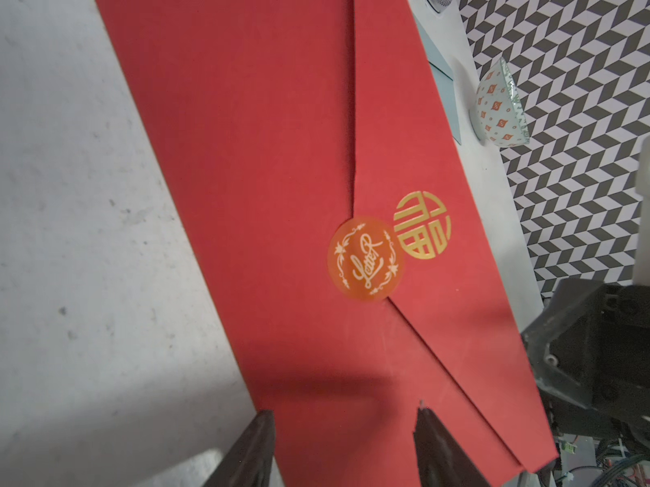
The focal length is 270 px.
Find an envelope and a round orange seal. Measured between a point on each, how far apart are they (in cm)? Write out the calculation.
Envelope: at (291, 110), depth ≈ 10.3 cm
Round orange seal: at (364, 252), depth ≈ 10.7 cm
Gap across the image ≈ 5.8 cm
Depth gap = 10.7 − 10.3 = 0.4 cm
Straight-line distance = √(gap across the image² + depth gap²) = √(5.8² + 0.4²) = 5.8 cm
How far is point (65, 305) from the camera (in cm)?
7.0
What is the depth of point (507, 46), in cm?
54.4
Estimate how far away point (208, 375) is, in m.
0.090
